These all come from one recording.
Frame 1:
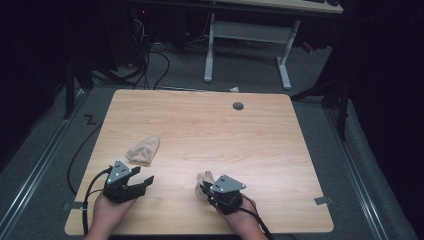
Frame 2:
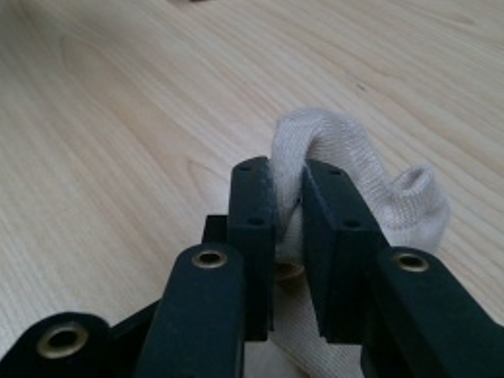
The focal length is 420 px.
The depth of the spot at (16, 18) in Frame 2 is 0.26 m.
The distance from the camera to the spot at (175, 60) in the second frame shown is 0.24 m.
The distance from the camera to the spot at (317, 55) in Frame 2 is 0.25 m.
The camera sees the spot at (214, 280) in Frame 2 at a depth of 0.07 m.
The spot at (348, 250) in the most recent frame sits 0.08 m from the camera.
